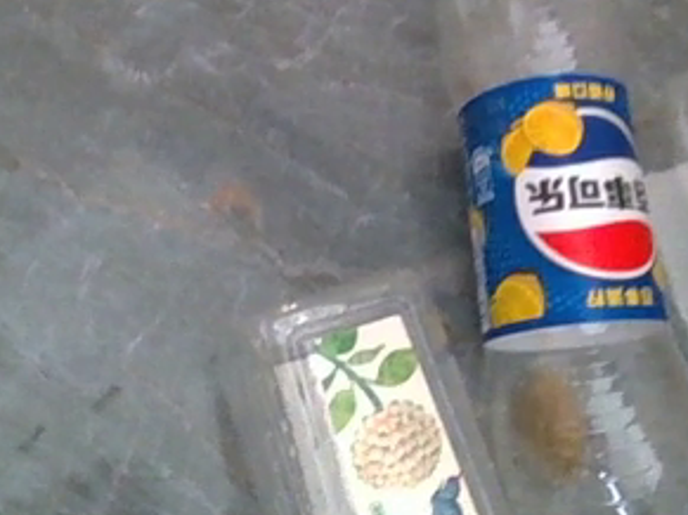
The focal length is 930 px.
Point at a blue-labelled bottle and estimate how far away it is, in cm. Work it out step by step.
Pixel: (587, 381)
Edges: (482, 323), (664, 291)
Apparent size = √((664 − 482)² + (323 − 291)²) = 185 px
Physical size ≈ 5.4 cm
Depth = focal length × physical size / apparent size = 930 × 5.4 / 185 = 27.1 cm
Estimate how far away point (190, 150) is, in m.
0.31
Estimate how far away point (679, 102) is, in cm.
30.5
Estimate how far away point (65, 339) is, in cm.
28.1
